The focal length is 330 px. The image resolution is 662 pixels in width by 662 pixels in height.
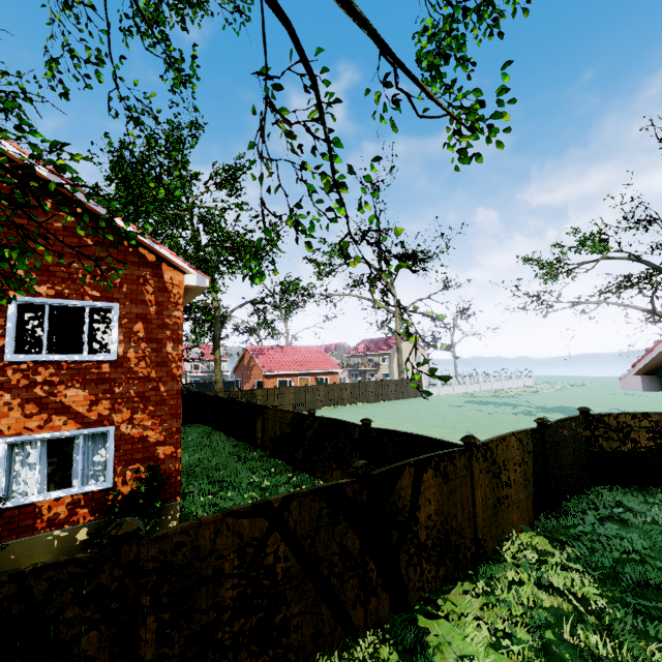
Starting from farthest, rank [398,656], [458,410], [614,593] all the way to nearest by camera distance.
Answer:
1. [458,410]
2. [614,593]
3. [398,656]

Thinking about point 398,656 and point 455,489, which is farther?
point 455,489

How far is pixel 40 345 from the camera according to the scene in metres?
7.51

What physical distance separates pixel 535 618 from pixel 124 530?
20.4 ft

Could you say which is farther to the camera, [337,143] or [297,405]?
[297,405]

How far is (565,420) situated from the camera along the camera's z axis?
32.4ft

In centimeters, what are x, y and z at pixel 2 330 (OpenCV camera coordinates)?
(-701, -1, 707)

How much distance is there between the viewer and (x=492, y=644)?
489 centimetres

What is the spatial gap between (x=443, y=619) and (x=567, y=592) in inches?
90.1

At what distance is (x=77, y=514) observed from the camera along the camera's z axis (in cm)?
745

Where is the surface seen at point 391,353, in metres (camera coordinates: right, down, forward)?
(11.01, 4.05, 60.25)

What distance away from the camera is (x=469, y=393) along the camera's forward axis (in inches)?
1746

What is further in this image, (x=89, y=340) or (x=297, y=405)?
(x=297, y=405)

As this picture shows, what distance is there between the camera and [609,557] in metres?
6.67

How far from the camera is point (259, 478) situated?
38.8 ft

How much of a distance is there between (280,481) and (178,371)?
18.7 ft

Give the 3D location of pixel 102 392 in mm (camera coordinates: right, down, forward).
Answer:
(-5480, 1479, 7953)

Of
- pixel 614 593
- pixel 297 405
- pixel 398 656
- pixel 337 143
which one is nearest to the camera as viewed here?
pixel 337 143

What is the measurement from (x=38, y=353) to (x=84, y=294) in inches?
63.4

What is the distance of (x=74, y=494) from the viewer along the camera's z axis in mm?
7465

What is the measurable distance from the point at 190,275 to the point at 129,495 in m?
5.51

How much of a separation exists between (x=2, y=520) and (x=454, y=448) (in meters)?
9.59

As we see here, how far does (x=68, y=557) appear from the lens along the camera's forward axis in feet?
10.8
